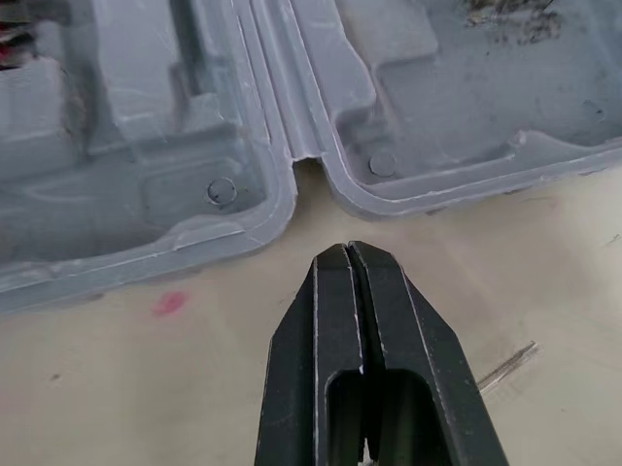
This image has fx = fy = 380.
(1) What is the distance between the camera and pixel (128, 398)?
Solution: ~9.2 cm
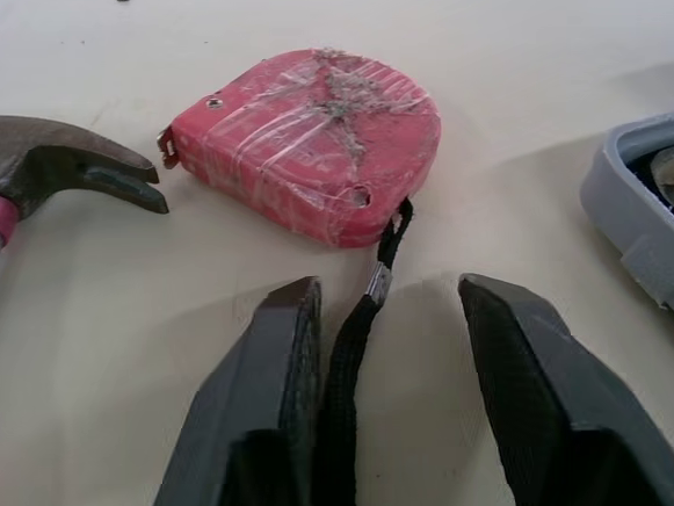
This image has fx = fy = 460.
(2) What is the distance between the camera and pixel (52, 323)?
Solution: ~9.8 cm
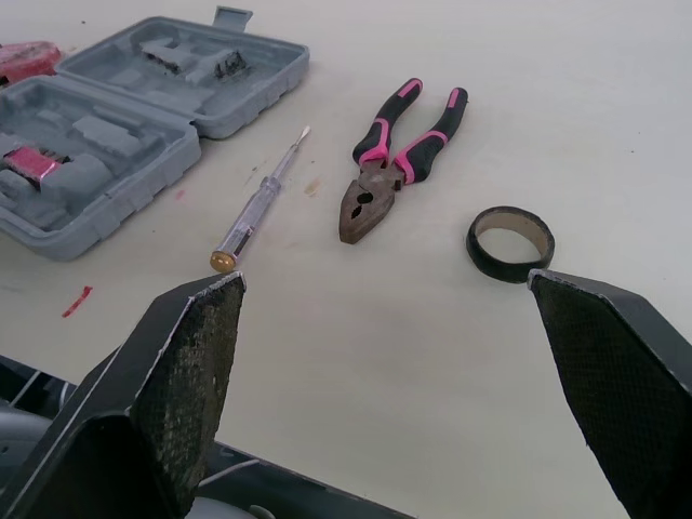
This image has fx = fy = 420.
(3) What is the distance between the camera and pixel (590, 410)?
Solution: ~7.7 cm
